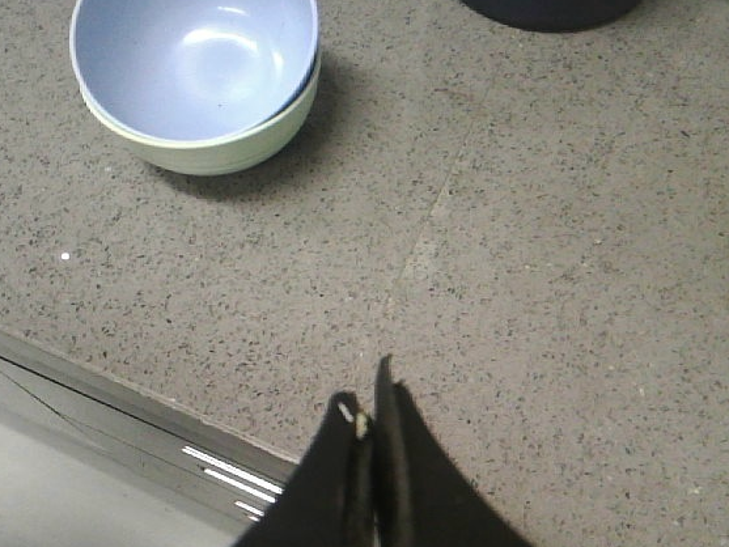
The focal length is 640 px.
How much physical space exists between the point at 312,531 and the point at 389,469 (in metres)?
0.018

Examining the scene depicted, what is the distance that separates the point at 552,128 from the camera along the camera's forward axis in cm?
39.1

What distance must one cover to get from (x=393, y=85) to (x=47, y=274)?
23.5cm

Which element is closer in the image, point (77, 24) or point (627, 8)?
point (77, 24)

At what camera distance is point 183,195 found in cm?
37.5

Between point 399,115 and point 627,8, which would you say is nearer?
point 399,115

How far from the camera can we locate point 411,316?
331 millimetres

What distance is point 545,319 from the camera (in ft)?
1.074

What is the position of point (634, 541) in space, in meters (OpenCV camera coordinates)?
(0.114, 0.113, 0.275)

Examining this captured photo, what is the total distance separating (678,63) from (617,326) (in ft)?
0.659

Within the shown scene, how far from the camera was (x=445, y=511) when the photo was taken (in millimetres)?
76

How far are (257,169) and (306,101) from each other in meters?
0.058

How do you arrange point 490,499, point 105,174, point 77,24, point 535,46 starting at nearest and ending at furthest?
point 490,499
point 77,24
point 105,174
point 535,46

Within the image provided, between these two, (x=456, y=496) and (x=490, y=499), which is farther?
(x=490, y=499)

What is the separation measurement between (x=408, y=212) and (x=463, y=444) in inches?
5.22

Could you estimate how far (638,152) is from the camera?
14.94 inches

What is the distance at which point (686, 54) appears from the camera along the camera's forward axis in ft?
1.374

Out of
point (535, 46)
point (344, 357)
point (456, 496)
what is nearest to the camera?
point (456, 496)

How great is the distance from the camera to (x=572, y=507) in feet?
0.926

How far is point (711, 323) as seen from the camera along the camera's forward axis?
0.323m

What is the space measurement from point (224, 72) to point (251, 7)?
0.042 m

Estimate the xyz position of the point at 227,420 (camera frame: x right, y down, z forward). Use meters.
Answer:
(-0.065, 0.070, 0.307)

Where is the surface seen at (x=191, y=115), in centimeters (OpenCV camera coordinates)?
(-10.1, -9.3, 37.7)
